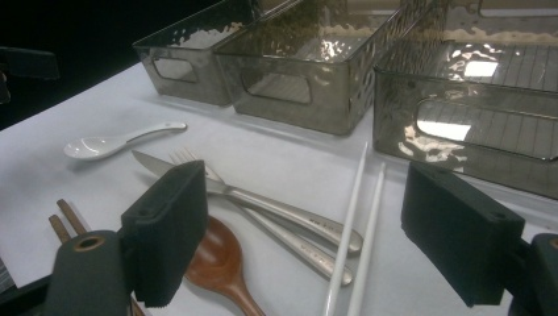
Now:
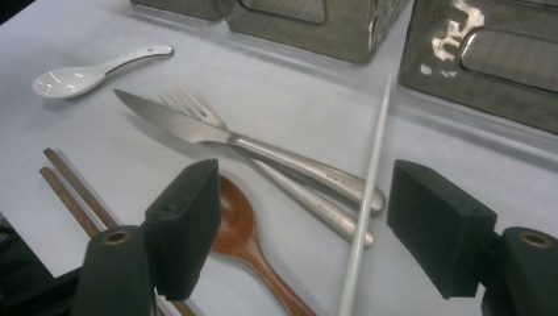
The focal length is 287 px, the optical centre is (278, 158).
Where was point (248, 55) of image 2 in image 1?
[248, 130]
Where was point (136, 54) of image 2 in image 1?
[155, 127]
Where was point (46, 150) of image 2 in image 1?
[59, 201]
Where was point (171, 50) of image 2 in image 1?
[185, 126]
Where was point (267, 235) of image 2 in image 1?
[252, 274]
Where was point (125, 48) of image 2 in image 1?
[147, 124]
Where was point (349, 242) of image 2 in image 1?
[329, 280]
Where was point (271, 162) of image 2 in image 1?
[261, 210]
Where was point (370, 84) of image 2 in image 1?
[350, 151]
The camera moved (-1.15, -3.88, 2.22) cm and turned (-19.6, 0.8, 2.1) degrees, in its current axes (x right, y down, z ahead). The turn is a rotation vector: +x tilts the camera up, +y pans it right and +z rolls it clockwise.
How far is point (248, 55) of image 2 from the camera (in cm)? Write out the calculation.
In image 1: (248, 130)
Lens distortion: small
Corrected for the turn = (248, 130) rotated by (19.6, -0.8, -2.1) degrees = (238, 24)
Parallax in y = 24 - 55 = -31 px
Pixels from centre = 24 - 158 = -134 px
Depth = (focal length * move down - pixels from centre * move ahead) / parallax = (287 * (-3.88) - (-134) * 2.22) / (-31) = (-1113.56 - (-297.48)) / (-31) = -816.08 / (-31) = 26.3 cm
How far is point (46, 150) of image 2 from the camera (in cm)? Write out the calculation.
In image 1: (59, 201)
Lens distortion: small
Corrected for the turn = (59, 201) rotated by (19.6, -0.8, -2.1) degrees = (52, 110)
Parallax in y = 110 - 150 = -40 px
Pixels from centre = 110 - 158 = -48 px
Depth = (focal length * move down - pixels from centre * move ahead) / parallax = (287 * (-3.88) - (-48) * 2.22) / (-40) = (-1113.56 - (-106.56)) / (-40) = -1007 / (-40) = 25.2 cm
